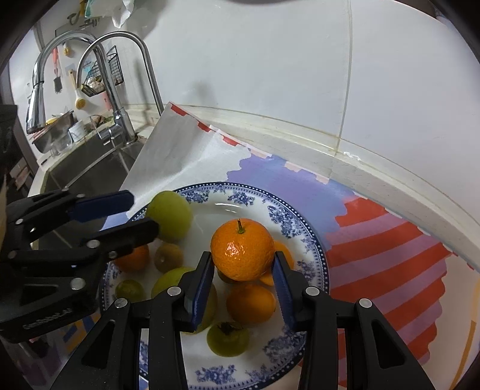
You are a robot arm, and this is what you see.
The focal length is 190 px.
Q1. What's the camera depth reading for the plate?
1: 5.3 cm 2: 19.2 cm 3: 10.1 cm 4: 36.5 cm
A1. 3: 10.1 cm

Q2. Verify: width of the orange at column 242, row 248 > 6 cm?
1: No 2: Yes
A2. 1: No

Q3. Who's farther from the camera here, the orange at column 242, row 248 or the yellow-green fruit at column 169, row 209?
1: the yellow-green fruit 2: the orange
A3. 1: the yellow-green fruit

